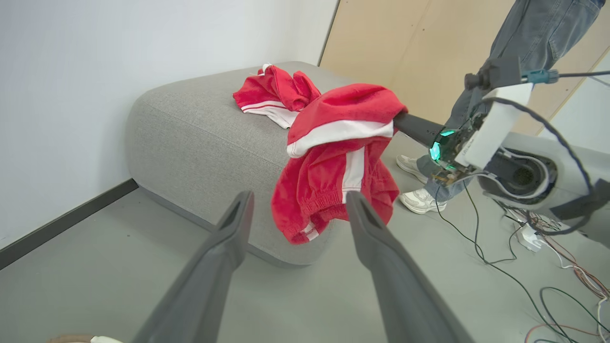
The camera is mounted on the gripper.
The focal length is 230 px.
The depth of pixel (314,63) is 1.63 m.
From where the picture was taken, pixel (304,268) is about 0.66 m away.
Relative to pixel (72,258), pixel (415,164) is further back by 0.82 m.
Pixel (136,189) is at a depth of 0.68 m.
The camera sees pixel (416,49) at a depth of 1.57 m.
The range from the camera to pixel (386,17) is 1.51 m.
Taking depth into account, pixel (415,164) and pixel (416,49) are 0.85 m apart.
